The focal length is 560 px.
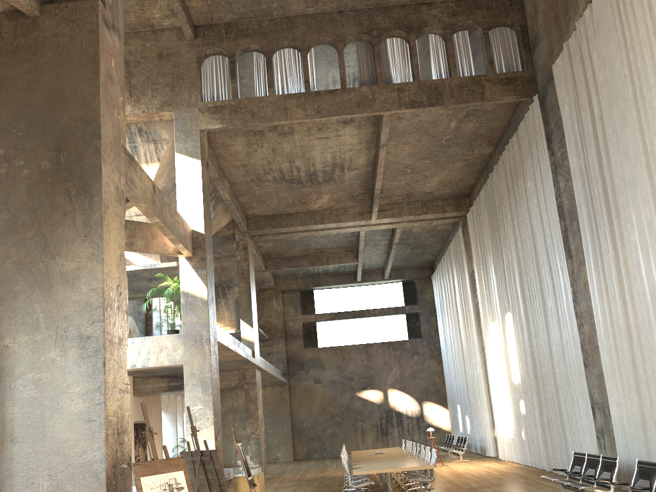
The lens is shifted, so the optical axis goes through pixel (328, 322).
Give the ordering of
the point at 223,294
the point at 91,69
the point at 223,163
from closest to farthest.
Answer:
1. the point at 91,69
2. the point at 223,163
3. the point at 223,294

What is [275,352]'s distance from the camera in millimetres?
28912

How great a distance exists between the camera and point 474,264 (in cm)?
1991

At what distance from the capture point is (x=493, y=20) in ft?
44.3

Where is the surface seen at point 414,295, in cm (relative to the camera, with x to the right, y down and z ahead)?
(452, -142, 2951)

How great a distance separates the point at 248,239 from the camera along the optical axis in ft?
67.8

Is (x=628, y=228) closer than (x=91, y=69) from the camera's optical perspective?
No

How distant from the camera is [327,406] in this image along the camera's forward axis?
2866 centimetres

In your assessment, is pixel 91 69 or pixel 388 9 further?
pixel 388 9

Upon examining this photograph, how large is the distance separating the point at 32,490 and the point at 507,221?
1381 cm

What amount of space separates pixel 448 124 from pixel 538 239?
13.6 feet

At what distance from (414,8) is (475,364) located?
1228 centimetres

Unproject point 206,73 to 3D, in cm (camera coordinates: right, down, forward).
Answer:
(-300, -614, 1392)

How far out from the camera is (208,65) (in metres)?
13.9

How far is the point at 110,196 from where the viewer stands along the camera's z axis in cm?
592

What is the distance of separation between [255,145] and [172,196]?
107 inches

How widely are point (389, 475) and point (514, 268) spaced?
699 centimetres

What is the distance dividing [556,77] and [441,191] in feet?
26.5

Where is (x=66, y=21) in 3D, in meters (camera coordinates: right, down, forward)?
(-2.82, -3.25, 6.08)

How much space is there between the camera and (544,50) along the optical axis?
1255 cm

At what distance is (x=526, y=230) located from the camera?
46.6 ft

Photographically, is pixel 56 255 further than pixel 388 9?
No

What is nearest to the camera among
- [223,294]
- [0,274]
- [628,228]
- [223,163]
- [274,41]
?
[0,274]
